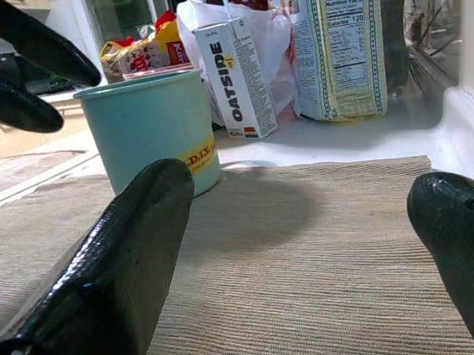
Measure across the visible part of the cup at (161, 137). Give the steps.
Physical span ≈ 7.1 cm
Edge pixels: (99, 151), (211, 127)
Span in the image = sqrt((211 - 99)^2 + (151 - 127)^2) = 115 px
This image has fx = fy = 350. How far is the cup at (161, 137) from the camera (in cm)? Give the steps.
Depth = focal length * physical span / span in the image = 350 * 7.1 / 115 = 21.6 cm
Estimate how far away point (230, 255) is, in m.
0.158
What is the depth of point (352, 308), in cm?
11.6
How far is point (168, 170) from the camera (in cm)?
9.1
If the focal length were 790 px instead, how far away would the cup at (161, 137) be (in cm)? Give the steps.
Depth = focal length * physical span / span in the image = 790 * 7.1 / 115 = 48.8 cm
